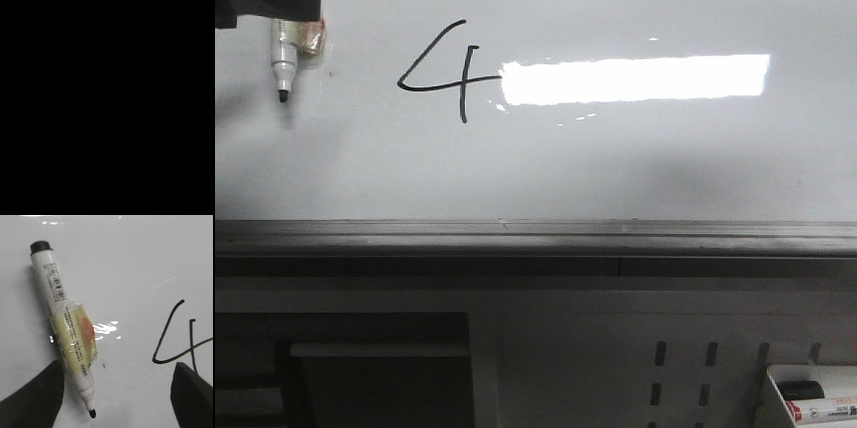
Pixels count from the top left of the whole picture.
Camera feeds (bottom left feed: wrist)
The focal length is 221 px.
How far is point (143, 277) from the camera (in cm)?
18.8
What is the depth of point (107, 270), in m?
0.177
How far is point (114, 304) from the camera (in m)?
0.179
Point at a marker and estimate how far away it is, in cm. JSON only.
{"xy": [68, 332], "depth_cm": 15.2}
